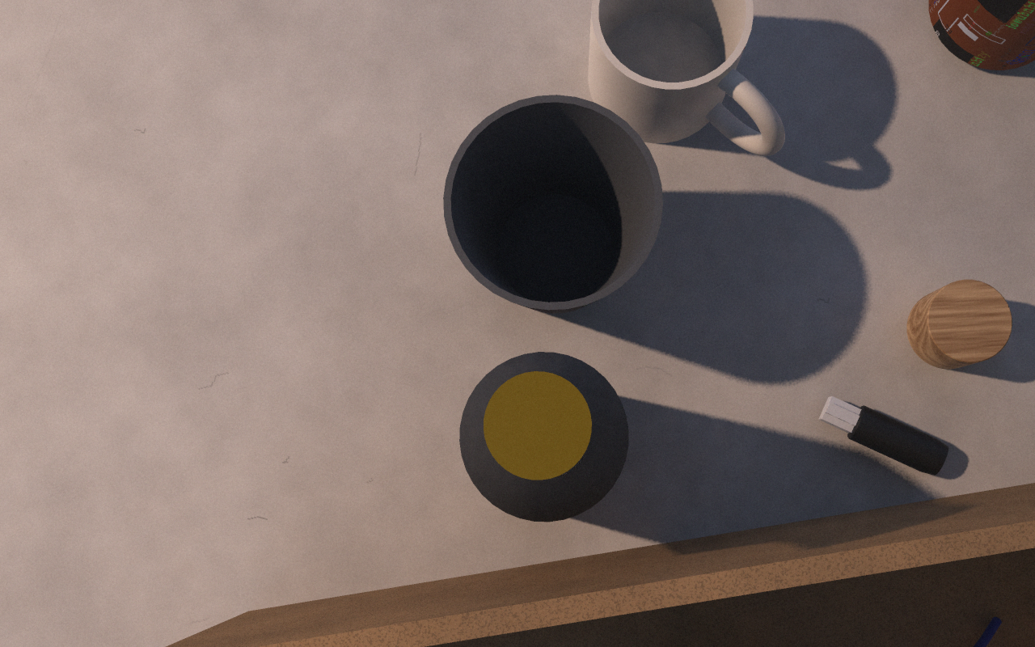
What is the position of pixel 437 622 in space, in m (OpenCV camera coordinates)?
(-0.026, 0.096, 0.383)

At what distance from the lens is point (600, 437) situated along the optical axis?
39.0cm

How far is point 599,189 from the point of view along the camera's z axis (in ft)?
1.773

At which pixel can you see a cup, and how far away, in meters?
[553,202], 0.568 meters

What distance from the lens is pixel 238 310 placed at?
572mm

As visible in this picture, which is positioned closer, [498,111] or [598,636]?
[498,111]

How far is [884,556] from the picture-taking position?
38.0 centimetres

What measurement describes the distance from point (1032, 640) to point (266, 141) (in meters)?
0.426

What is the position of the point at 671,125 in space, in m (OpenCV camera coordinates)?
(0.071, -0.091, 0.545)

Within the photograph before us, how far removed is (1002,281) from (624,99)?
20.0 cm

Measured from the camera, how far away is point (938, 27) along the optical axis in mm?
564

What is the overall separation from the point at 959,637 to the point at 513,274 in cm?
26.1

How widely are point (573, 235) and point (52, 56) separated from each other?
275 mm

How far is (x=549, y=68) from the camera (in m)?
0.581

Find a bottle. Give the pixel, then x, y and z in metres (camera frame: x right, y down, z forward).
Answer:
(543, 437), at (0.007, 0.031, 0.328)

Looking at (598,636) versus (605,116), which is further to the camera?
(598,636)

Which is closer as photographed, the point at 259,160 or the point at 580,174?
the point at 580,174

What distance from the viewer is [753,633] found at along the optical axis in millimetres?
540

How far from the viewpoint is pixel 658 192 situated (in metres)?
0.463
